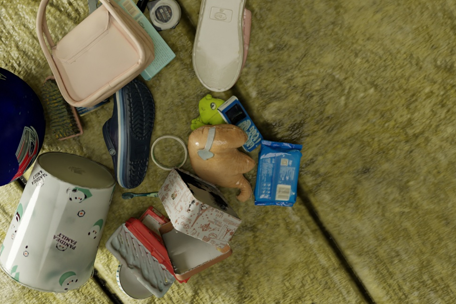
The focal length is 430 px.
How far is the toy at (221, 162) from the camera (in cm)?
96.0
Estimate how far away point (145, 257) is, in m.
0.981
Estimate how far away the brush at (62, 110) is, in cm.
98.3
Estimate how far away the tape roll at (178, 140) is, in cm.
100.8
